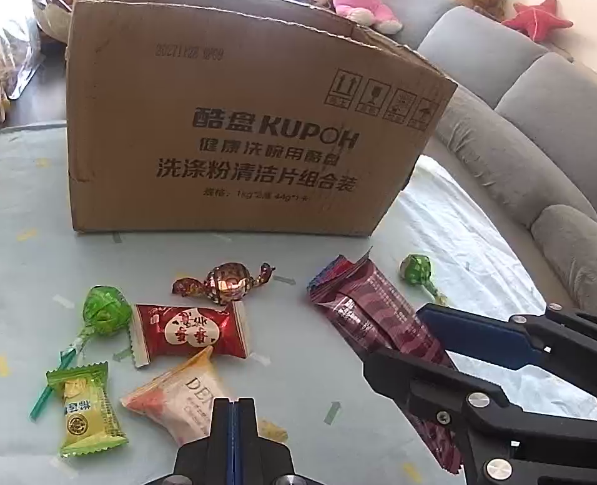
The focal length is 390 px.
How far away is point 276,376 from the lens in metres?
0.195

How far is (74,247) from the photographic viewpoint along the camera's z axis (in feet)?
0.692

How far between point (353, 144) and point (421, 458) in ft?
0.632

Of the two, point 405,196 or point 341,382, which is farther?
point 405,196

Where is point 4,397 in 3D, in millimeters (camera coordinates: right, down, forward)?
(-137, 68, 130)

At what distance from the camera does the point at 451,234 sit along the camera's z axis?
15.32 inches

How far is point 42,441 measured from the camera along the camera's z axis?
0.124m

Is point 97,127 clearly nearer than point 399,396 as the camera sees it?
No

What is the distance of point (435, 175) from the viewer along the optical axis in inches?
18.74

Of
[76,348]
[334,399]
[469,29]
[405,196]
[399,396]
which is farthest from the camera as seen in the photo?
[469,29]

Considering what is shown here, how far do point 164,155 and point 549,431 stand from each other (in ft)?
0.698

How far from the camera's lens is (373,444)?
183 millimetres

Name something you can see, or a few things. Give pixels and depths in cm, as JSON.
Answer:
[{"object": "pale snack pouch", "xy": [184, 403], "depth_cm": 14.8}]

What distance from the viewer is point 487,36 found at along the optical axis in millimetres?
1588

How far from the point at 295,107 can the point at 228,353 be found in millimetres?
139

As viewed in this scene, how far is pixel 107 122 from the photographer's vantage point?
17.5cm

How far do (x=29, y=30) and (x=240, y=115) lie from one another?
45.4cm

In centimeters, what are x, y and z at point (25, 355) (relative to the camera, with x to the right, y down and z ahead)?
(-13.5, 5.2, 14.9)
